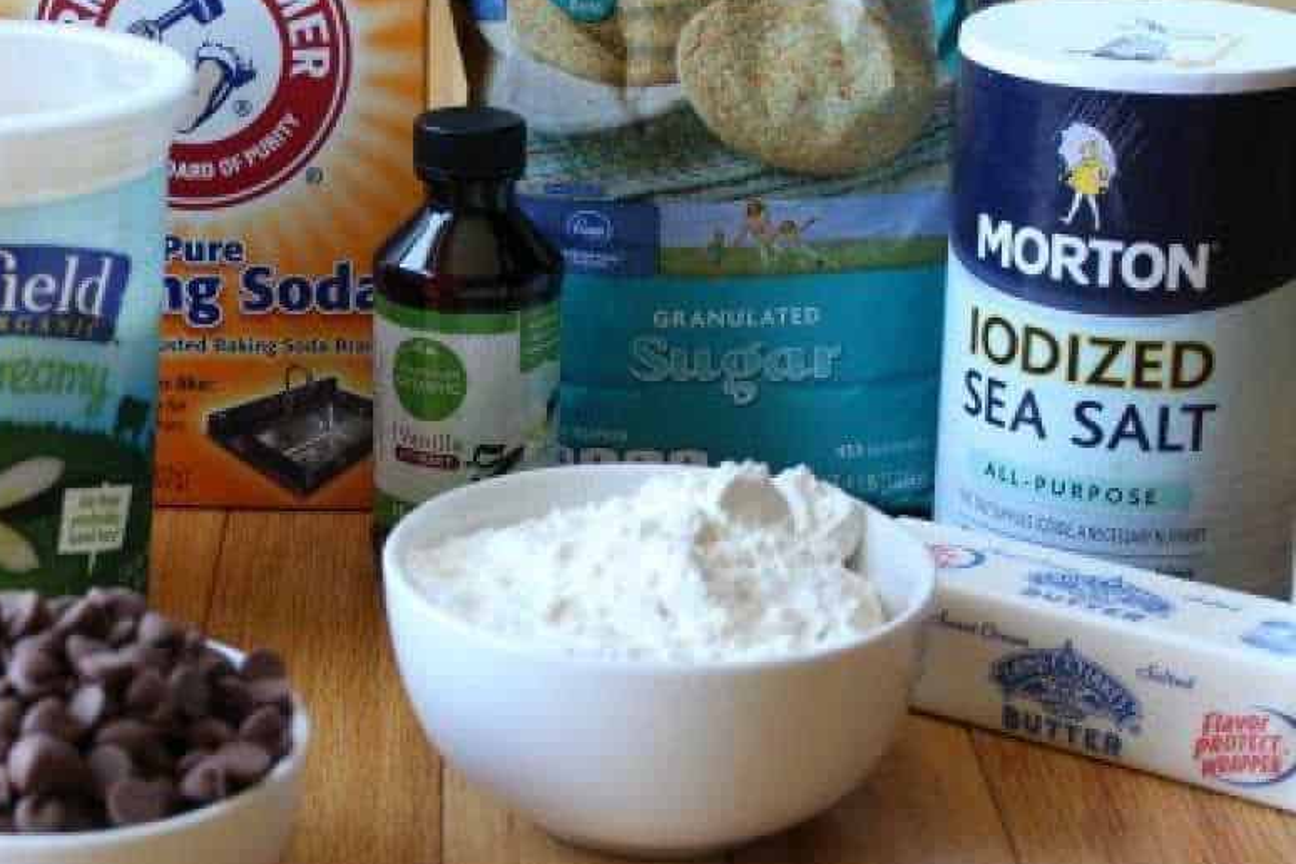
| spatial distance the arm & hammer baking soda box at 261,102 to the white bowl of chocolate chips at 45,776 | 11.1 inches |
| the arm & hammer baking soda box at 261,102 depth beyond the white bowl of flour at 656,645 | 7.8 inches |
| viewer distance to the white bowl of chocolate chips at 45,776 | 31.6 inches |
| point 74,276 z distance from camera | 36.0 inches |
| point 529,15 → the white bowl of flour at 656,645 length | 9.4 inches |
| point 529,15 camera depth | 40.7 inches |
